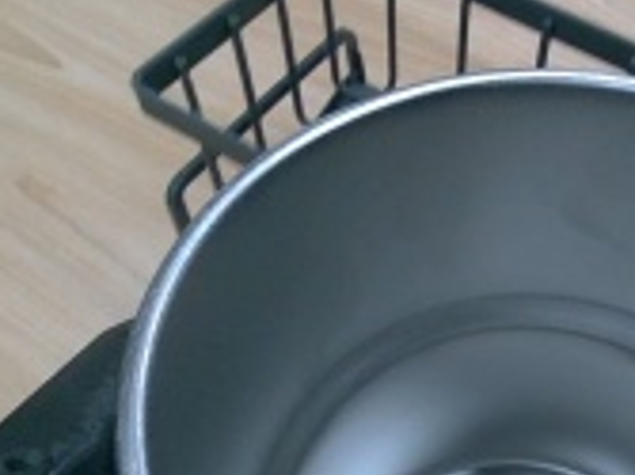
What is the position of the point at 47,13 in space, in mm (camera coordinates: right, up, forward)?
(-118, 100, 409)

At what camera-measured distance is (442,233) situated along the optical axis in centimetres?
9.2

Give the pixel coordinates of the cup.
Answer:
[579, 469]

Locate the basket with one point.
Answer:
(294, 36)

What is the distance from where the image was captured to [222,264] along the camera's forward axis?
81 mm

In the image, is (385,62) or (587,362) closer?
(587,362)

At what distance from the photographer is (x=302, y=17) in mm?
393

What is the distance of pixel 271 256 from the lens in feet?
0.278

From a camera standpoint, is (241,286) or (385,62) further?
(385,62)

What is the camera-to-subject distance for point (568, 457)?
0.110 meters

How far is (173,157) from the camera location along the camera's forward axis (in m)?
0.347

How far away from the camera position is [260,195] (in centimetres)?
8.2

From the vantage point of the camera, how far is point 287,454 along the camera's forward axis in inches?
3.63

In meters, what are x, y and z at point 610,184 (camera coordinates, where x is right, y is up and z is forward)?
(0.032, 0.006, 0.086)

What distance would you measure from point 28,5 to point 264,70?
0.118 meters

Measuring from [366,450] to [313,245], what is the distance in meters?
0.030

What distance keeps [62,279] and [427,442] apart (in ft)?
0.764

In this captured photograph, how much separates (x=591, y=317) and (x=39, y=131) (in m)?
0.308

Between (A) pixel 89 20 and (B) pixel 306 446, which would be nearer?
(B) pixel 306 446
